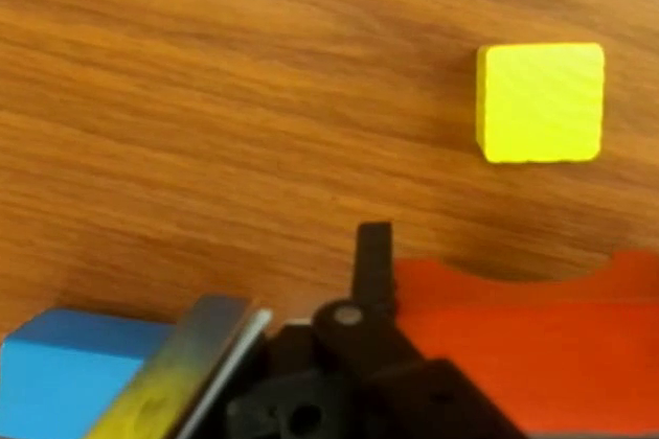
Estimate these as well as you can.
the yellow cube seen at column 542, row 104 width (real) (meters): 0.032
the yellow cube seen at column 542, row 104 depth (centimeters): 19.3
